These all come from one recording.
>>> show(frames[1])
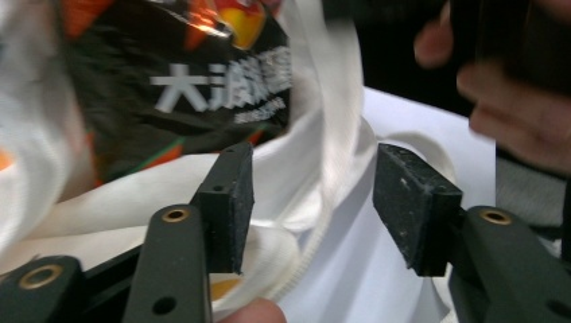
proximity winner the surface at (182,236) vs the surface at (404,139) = surface at (182,236)
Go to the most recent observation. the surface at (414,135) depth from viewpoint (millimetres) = 299
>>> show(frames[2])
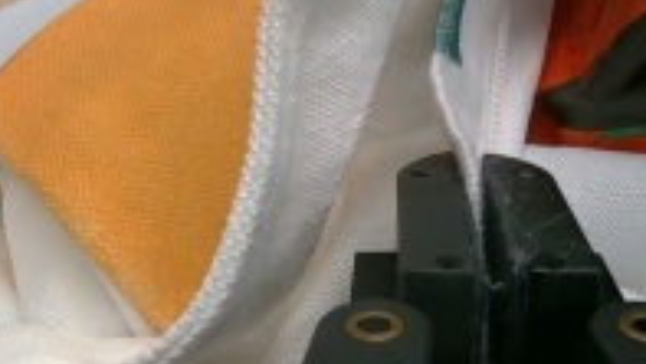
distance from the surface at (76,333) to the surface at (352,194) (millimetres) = 46
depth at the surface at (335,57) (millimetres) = 96
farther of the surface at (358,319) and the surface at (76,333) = surface at (76,333)
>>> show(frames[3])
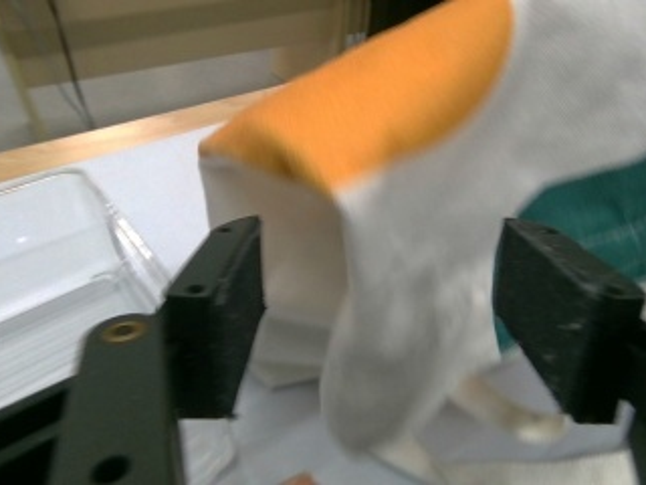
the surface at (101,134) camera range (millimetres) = 454
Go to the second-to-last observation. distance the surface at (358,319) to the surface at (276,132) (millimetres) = 28
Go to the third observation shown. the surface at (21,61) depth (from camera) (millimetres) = 1261
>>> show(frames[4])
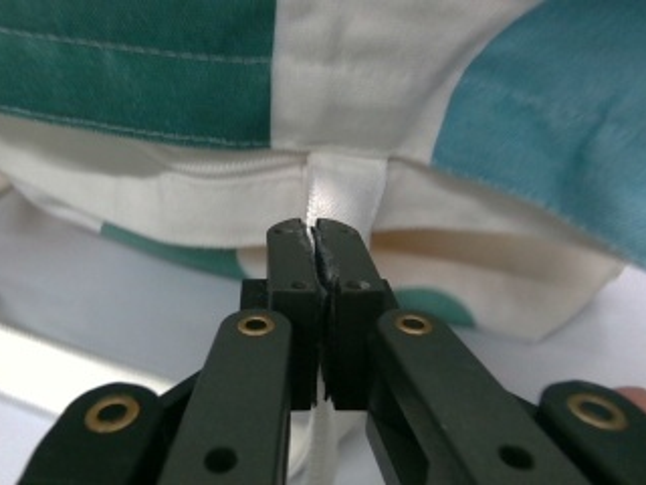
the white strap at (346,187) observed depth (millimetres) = 146
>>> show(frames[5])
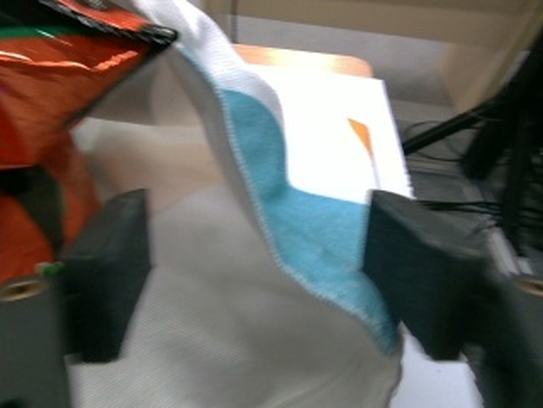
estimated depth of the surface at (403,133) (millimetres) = 1612
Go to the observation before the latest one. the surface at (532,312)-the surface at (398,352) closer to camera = surface at (398,352)
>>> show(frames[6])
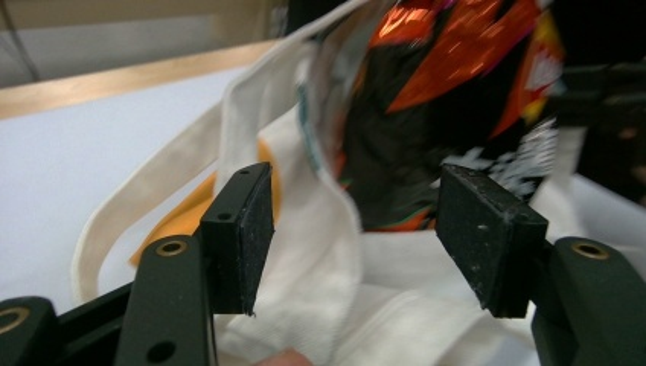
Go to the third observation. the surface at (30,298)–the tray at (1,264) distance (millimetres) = 44
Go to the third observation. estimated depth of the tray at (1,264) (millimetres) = 293
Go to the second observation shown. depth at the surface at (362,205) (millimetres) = 116
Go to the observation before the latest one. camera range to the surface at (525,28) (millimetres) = 1412
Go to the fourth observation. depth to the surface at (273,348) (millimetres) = 65
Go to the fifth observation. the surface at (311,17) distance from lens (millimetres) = 1426
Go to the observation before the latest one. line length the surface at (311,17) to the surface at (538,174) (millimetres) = 940
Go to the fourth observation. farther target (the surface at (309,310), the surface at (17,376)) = surface at (17,376)
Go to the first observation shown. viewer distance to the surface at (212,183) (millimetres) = 78
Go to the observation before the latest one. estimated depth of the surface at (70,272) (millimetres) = 71
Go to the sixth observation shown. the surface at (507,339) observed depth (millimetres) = 207
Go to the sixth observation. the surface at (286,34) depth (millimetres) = 1446
